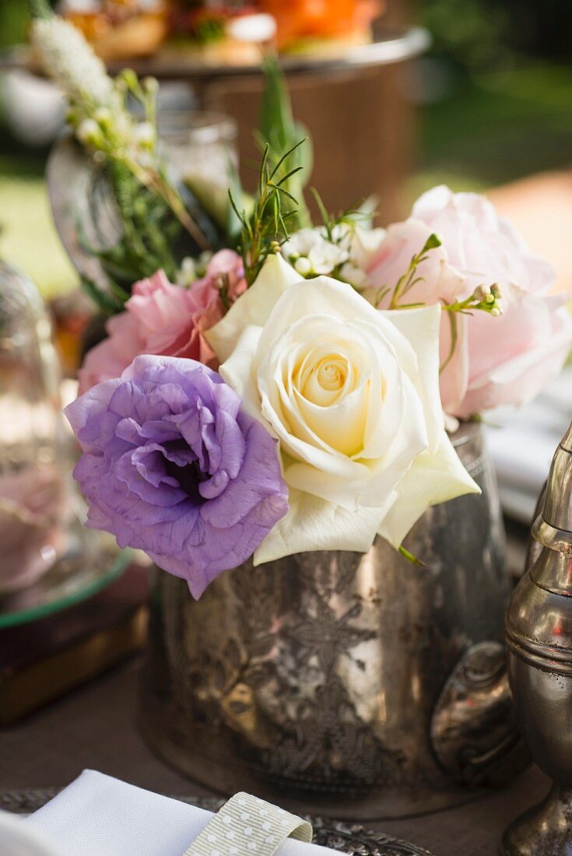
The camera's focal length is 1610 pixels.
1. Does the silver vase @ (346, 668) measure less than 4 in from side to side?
no
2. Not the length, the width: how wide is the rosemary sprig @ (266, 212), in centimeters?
2.2 cm
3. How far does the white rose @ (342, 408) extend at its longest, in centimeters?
9.4 cm
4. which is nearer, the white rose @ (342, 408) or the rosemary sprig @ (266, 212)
the white rose
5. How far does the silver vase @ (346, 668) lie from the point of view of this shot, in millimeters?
547 mm
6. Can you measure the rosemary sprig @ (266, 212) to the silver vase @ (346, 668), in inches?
6.5 in
